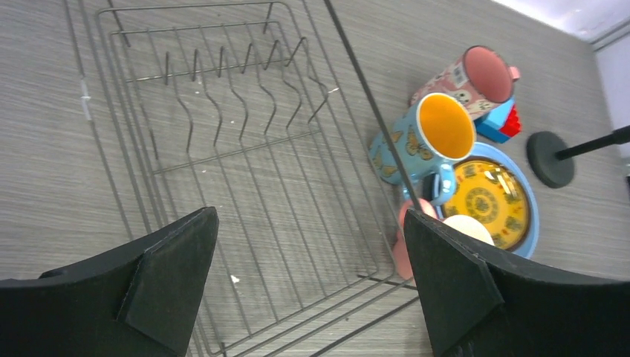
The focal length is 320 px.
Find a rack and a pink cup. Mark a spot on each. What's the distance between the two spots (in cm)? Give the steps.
Rack: at (232, 126), depth ≈ 39.9 cm
Pink cup: at (478, 79), depth ≈ 40.8 cm
Offset across the image ≈ 31.7 cm
Depth offset = 40.8 - 39.9 = 0.9 cm
Total distance = sqrt(offset across the image^2 + depth offset^2) = sqrt(31.7^2 + 0.9^2) = 31.7 cm
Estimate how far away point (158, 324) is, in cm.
9.5
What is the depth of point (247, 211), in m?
0.377
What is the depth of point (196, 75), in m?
0.401
